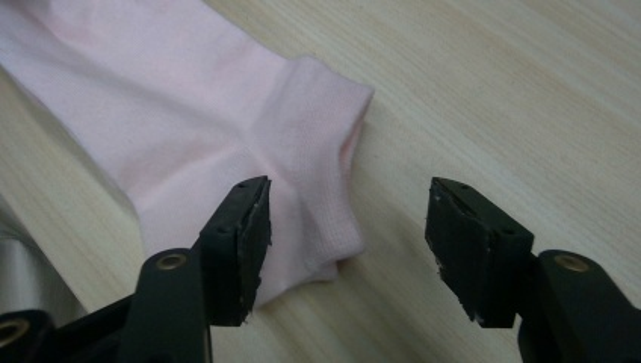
- 3.9in — is the spot at pixel <490, 49> closer than that to the camera?
- no
- 2in — is the spot at pixel <401, 300> closer than that to the camera?
- no
- 11in — is the spot at pixel <476, 70> closer than that to the camera?
- yes
- 10in — is the spot at pixel <616, 133> closer than that to the camera?
- yes
- 3in — is the spot at pixel <102, 200> closer than that to the camera?
- no
- 2.1in — is the spot at pixel <321, 209> closer than that to the camera?
- no
- what's the real distance the spot at pixel <321, 209> to the spot at pixel <102, 200>
Use inches. A rough figure will do.
- 3in
- For this image, determine the depth of the spot at pixel <463, 336>. Use inches. A rough figure will do.
- 4in
